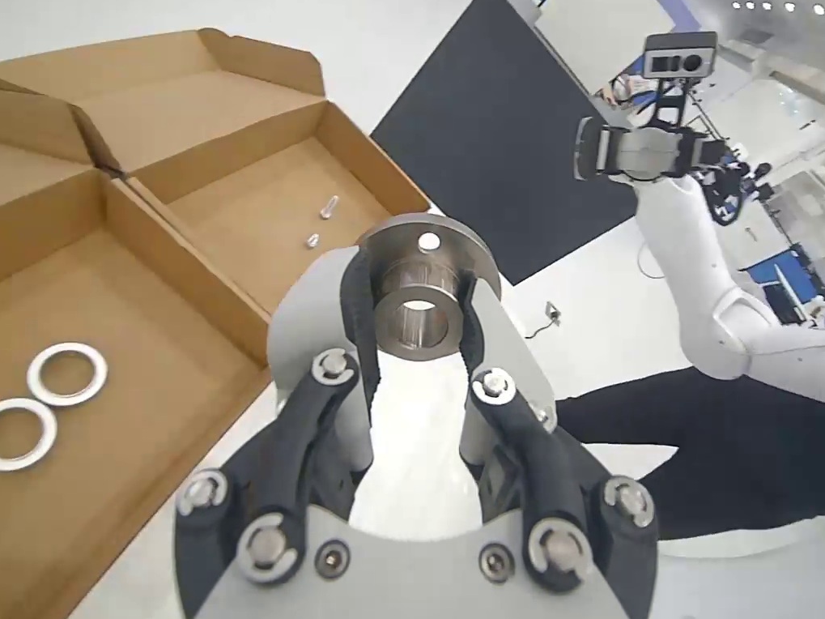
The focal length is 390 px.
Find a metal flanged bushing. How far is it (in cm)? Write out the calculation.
Location: (421, 257)
Opposite edges: (420, 214), (446, 355)
Size in the image = sqrt((446 - 420)**2 + (355 - 214)**2) = 143 px
Physical size ~ 4.8 cm
Depth = focal length * physical size / size in the image = 390 * 4.8 / 143 = 13.1 cm
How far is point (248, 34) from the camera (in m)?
1.726
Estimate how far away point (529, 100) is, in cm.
104.0
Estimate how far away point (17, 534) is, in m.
0.231
